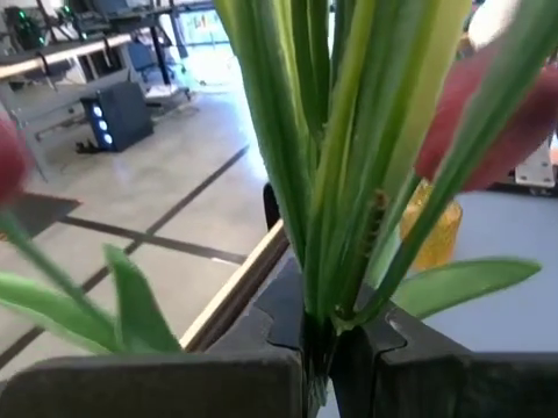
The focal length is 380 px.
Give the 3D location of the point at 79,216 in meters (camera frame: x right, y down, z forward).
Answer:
(-1.299, 0.050, 2.443)

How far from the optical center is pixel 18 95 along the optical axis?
316.6cm

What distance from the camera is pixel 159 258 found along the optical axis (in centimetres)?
195.6

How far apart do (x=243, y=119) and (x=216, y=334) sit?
11.069 feet

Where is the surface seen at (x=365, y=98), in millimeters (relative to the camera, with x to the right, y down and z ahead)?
(16, -20, 68)

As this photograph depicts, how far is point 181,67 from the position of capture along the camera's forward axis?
5002mm

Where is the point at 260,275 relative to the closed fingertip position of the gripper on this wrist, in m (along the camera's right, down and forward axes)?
(-0.034, 0.066, 0.376)

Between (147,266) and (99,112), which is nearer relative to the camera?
(147,266)

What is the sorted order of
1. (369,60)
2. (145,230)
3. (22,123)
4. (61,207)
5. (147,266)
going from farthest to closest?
1. (22,123)
2. (61,207)
3. (145,230)
4. (147,266)
5. (369,60)

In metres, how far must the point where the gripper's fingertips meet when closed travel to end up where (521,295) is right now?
0.404

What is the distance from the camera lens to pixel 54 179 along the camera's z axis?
2.989 m

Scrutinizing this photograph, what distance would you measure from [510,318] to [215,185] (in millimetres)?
2299

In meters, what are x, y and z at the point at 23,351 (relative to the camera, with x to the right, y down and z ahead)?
(-1.077, 0.601, 1.569)

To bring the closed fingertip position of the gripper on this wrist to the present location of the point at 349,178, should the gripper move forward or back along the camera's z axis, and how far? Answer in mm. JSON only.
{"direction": "back", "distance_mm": 36}

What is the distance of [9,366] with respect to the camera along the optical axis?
1509 millimetres

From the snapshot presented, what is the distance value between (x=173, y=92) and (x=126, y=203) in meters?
2.143

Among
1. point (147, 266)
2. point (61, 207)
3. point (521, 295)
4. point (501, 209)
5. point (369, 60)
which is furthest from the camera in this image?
point (61, 207)

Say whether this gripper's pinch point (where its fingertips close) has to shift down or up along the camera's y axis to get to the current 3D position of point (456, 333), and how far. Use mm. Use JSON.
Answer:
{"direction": "down", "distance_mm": 108}

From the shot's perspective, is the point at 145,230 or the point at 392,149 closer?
the point at 392,149

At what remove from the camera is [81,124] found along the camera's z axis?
3437 mm

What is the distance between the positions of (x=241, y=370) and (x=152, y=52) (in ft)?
17.073

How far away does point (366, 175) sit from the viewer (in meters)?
0.072

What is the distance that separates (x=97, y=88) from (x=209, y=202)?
1.709 metres

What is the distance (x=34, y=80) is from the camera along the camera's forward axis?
3.284 m

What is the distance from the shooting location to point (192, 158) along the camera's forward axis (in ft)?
9.879

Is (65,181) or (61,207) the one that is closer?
(61,207)

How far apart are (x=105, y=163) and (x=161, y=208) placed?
109.1 cm
